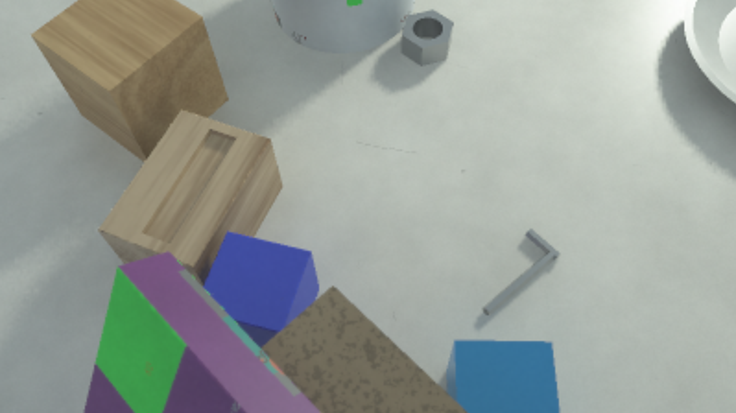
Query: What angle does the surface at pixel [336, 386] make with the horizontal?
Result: approx. 0 deg
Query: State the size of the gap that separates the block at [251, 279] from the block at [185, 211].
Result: approx. 0.004 m
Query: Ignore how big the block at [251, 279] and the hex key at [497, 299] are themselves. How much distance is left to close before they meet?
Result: approx. 0.074 m
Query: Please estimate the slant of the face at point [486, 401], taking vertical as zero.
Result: approx. 90 deg
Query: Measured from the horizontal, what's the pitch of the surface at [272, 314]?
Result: approx. 0 deg
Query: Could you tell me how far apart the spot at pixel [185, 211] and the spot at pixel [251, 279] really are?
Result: approx. 0.047 m
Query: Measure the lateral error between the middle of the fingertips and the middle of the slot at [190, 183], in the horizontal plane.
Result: approx. 0.171 m
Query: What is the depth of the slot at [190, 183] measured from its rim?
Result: approx. 0.004 m
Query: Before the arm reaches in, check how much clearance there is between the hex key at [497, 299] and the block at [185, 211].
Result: approx. 0.112 m
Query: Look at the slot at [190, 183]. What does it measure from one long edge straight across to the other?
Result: approx. 0.014 m
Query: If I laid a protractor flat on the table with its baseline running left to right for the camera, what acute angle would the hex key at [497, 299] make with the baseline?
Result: approx. 41 deg
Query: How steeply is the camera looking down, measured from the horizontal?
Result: approx. 58 deg
